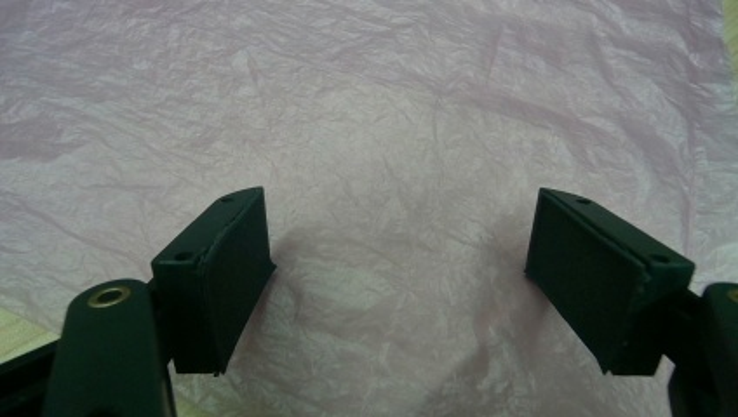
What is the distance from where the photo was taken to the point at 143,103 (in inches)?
4.98

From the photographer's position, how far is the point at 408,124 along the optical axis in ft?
0.401

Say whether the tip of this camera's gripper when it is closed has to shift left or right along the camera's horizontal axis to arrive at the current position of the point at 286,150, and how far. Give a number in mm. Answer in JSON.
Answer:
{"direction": "left", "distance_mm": 36}

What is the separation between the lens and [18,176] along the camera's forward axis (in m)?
0.113

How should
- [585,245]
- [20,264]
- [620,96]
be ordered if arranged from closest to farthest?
[585,245], [20,264], [620,96]

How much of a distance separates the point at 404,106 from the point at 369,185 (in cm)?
3.3

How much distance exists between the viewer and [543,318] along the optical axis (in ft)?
0.307

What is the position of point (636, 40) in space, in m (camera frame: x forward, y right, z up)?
(0.142, 0.102, 0.063)

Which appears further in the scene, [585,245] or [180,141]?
[180,141]

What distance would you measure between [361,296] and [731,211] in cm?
10.9

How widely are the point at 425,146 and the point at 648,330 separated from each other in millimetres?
74

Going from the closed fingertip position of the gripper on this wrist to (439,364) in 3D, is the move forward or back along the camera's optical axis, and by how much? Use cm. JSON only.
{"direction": "back", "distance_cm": 2.4}

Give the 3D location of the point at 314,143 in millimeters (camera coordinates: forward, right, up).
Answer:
(119, -17, 20)

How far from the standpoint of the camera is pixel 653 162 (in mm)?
116

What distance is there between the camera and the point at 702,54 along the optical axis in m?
0.138

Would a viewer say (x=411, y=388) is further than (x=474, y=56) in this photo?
No

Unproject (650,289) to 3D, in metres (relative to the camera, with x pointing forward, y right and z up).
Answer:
(0.060, 0.046, -0.013)

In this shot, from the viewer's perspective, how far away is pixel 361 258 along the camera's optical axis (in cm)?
10.1

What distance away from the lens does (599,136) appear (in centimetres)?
12.0

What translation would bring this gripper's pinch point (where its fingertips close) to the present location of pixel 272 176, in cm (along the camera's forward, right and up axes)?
(0.0, -3.9, 1.6)

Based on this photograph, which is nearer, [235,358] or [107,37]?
[235,358]

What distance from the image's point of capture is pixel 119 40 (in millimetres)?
141

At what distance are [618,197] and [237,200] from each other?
0.106m

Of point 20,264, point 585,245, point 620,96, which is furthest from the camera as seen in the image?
point 620,96

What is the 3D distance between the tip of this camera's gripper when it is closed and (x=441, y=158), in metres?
0.025

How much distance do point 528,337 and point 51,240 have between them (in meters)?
0.129

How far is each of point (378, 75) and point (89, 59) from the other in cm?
10.6
